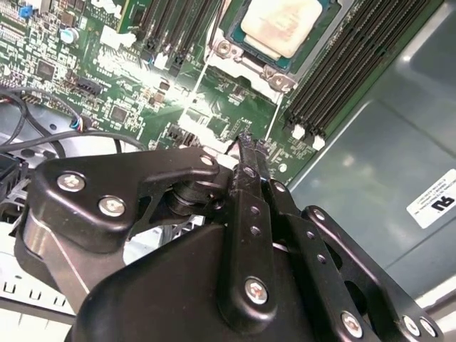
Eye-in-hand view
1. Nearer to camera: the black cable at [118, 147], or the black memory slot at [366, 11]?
the black memory slot
